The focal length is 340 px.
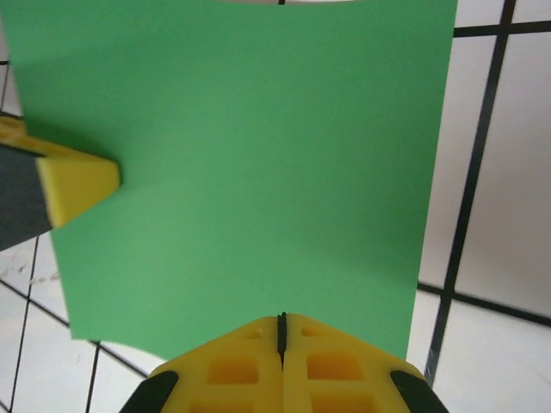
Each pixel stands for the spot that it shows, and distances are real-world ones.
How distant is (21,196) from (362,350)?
15.6cm

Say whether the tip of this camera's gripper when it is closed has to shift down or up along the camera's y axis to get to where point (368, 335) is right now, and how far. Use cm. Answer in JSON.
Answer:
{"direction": "down", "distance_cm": 1.9}

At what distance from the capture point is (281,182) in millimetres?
166

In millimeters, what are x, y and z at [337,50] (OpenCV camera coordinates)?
(28, -73, 154)

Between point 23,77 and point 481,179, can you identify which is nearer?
point 481,179

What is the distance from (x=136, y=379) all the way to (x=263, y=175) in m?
0.154

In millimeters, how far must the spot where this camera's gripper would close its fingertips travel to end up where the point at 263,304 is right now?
76

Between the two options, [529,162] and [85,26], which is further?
[85,26]

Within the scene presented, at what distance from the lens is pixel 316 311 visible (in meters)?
0.154

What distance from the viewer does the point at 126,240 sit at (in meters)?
0.200

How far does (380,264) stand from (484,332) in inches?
1.71

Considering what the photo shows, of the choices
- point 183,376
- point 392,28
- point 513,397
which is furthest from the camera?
point 392,28

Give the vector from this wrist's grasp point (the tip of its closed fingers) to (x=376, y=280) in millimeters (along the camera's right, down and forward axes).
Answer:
(40, -5, 49)

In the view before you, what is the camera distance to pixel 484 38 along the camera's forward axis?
0.126 meters

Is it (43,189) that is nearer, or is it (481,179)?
(481,179)

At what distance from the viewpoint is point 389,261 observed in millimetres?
140

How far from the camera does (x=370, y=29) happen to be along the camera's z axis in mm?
147

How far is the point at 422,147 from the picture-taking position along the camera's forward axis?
13.5 centimetres

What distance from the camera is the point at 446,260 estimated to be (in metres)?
0.129

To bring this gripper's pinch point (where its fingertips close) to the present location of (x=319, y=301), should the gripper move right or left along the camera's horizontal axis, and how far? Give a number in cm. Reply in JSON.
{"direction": "right", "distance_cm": 1.8}

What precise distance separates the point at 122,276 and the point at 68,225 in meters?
0.043

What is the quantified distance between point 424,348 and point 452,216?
5.3 centimetres

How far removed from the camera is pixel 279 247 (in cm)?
16.5

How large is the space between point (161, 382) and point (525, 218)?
4.93 inches

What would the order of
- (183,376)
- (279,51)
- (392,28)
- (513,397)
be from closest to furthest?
(183,376), (513,397), (392,28), (279,51)

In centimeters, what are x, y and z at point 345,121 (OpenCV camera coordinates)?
(3.1, -3.9, 15.1)

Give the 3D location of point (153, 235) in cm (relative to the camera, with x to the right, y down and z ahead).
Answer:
(-7.0, 1.5, 19.7)
